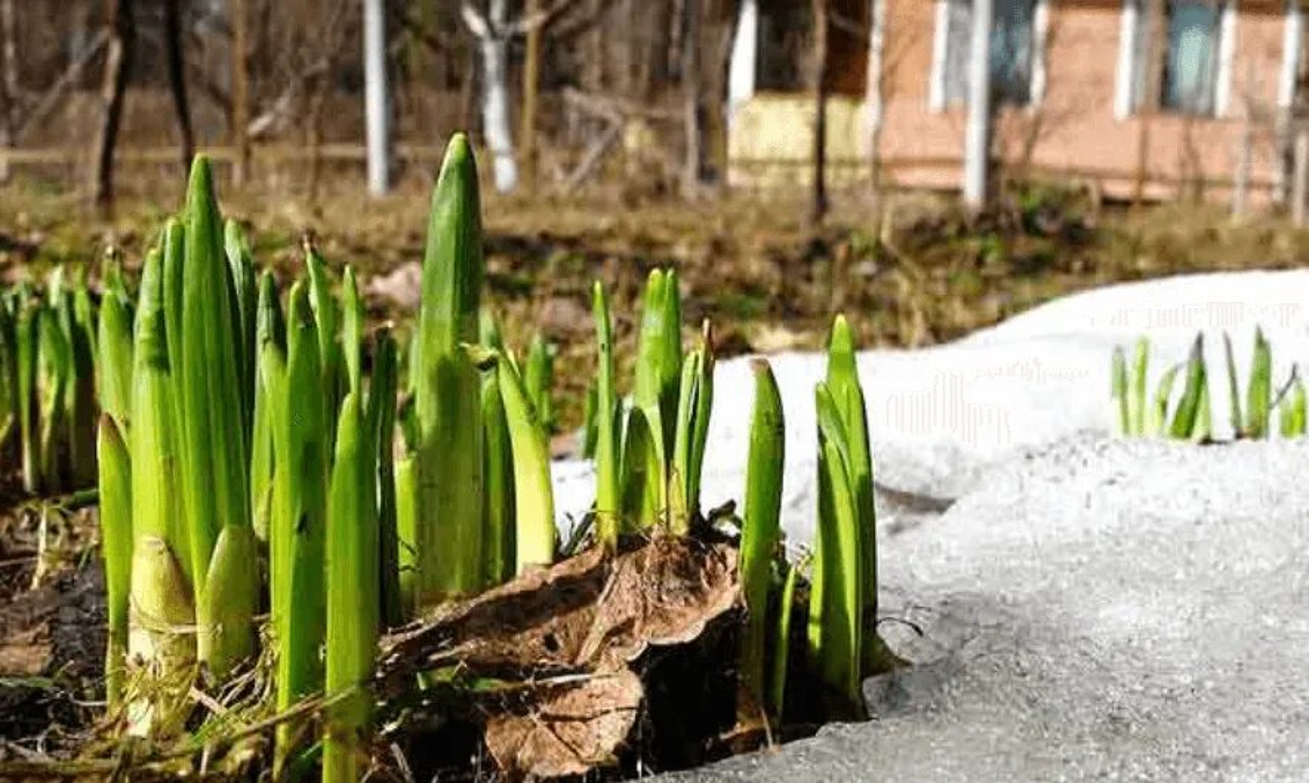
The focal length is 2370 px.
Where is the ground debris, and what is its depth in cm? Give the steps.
Location: (572, 647)
Opposite edges: (385, 683), (735, 576)
Apparent size = √((735 - 385)² + (683 - 576)²) = 366 px
Real size ≈ 8.0 cm
Distance = focal length · real size / apparent size = 2370 · 8.0 / 366 = 51.8 cm
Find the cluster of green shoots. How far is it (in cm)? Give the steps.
Location: (409, 472)
Opposite edges: (101, 461), (871, 496)
Apparent size = √((871 - 101)² + (496 - 461)²) = 771 px
Real size ≈ 17.1 cm
Distance = focal length · real size / apparent size = 2370 · 17.1 / 771 = 52.6 cm
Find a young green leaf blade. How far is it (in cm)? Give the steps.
Location: (209, 404)
Opposite edges: (200, 156), (222, 662)
Apparent size = √((222 - 200)² + (662 - 156)²) = 506 px
Real size ≈ 11.0 cm
Distance = focal length · real size / apparent size = 2370 · 11.0 / 506 = 51.5 cm
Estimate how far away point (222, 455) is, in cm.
51.4
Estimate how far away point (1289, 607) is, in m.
0.60
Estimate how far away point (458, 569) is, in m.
0.53
